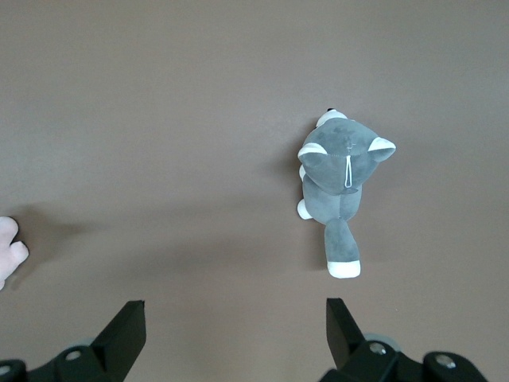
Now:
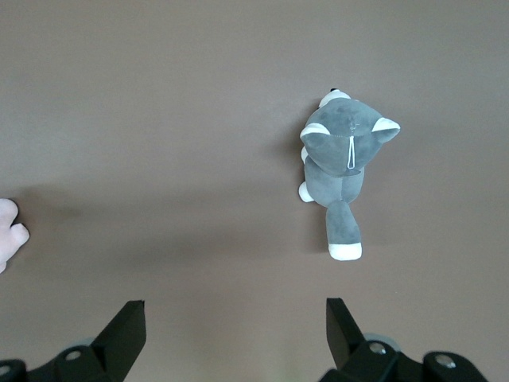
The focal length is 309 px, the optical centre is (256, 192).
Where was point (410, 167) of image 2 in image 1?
[407, 184]
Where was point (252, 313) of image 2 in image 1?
[251, 332]
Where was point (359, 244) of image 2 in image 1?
[357, 262]
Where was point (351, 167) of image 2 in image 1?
[348, 186]
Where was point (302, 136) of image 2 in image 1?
[300, 156]
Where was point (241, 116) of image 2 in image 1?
[240, 135]
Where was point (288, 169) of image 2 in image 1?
[286, 187]
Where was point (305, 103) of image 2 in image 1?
[302, 121]
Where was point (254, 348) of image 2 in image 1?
[254, 368]
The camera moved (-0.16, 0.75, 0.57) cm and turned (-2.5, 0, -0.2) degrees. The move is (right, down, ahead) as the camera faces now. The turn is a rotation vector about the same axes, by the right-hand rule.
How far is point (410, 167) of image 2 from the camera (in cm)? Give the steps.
Same point in image 1: (407, 184)
Lens distortion: small
Without the rotation = (407, 184) rotated by (2.5, 0, 0.2) degrees = (407, 171)
Disparity in y = 171 − 167 = 4 px, too small to triangulate
Depth by eye ≈ 58.9 cm
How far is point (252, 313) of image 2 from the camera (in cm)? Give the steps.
Same point in image 1: (251, 332)
Lens distortion: small
Without the rotation = (251, 332) rotated by (2.5, 0, 0.2) degrees = (251, 316)
Disparity in y = 316 − 313 = 3 px, too small to triangulate
Depth by eye ≈ 63.5 cm
